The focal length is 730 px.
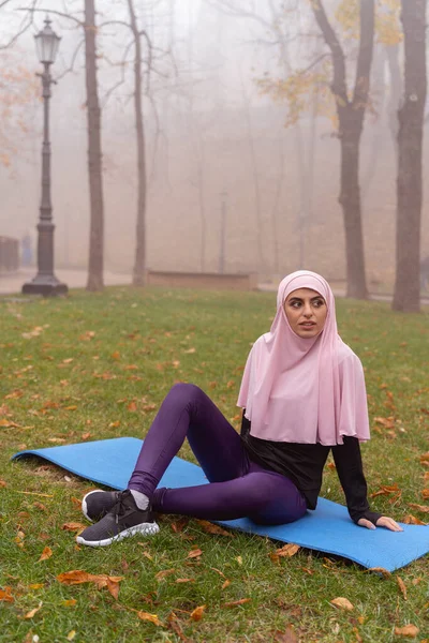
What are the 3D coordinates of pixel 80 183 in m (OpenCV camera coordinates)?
(-11.78, -12.16, 64.44)

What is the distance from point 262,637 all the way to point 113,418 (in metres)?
3.69

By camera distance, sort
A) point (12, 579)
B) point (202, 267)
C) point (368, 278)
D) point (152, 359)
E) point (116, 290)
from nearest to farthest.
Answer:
point (12, 579)
point (152, 359)
point (116, 290)
point (368, 278)
point (202, 267)

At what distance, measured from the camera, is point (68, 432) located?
5.68 meters

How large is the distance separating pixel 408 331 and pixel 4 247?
19.2 m

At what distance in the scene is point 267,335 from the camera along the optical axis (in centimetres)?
376

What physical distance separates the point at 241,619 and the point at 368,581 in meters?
0.67

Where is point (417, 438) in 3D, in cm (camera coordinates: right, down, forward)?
(165, 95, 594)

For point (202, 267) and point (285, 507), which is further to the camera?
point (202, 267)

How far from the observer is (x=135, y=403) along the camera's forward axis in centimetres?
660

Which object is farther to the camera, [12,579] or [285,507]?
[285,507]

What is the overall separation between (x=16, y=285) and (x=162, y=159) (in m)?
40.3

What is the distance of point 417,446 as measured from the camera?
18.9 feet

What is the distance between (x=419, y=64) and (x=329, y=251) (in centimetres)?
2726

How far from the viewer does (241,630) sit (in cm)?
267

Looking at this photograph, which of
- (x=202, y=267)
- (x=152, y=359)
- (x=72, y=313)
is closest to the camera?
(x=152, y=359)

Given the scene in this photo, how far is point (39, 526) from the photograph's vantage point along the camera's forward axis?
3.59 m

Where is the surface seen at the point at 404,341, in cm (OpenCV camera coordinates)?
(287, 30, 1101)

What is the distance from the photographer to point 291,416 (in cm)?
360

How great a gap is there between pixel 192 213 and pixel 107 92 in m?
31.0

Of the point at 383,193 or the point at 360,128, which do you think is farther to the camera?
the point at 383,193

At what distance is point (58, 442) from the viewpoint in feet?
17.7

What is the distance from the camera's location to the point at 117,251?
163 ft
